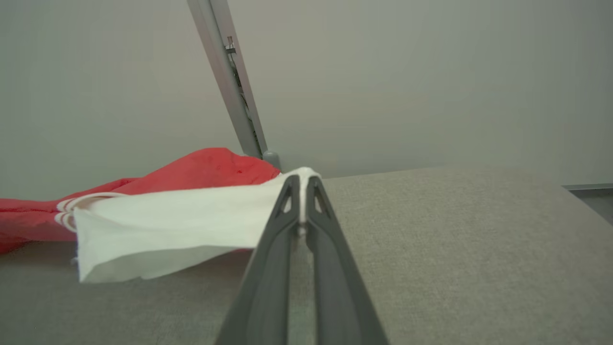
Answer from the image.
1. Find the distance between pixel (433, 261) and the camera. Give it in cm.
approx. 19.7 centimeters
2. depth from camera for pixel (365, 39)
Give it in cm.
approx. 41.4 centimeters
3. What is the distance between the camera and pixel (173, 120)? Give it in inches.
approx. 20.6 inches
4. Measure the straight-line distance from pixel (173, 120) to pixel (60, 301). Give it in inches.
approx. 15.8 inches
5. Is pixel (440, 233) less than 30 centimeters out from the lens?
yes
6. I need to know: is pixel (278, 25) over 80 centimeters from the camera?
no
